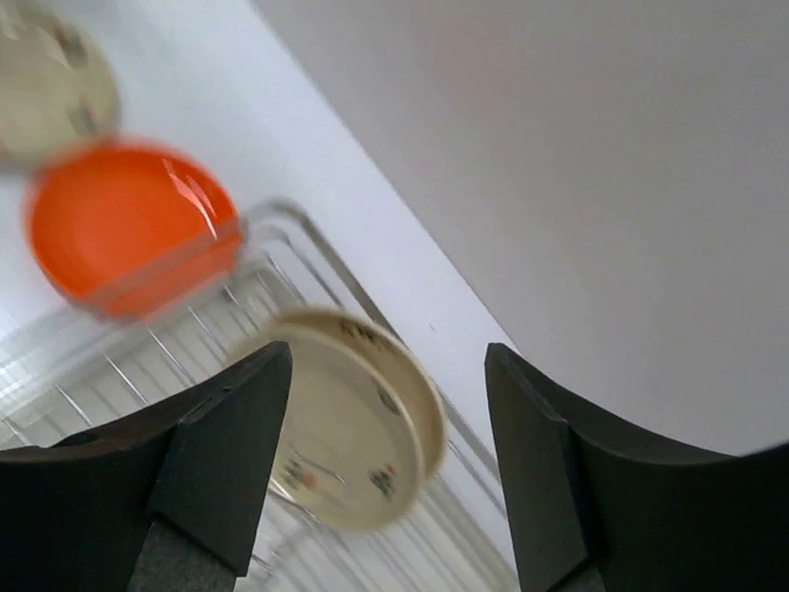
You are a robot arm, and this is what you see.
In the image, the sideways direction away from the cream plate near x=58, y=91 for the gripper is right.
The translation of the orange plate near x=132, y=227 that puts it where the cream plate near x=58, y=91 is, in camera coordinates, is 6.7 cm to the left, 11.5 cm up and 0.8 cm forward.
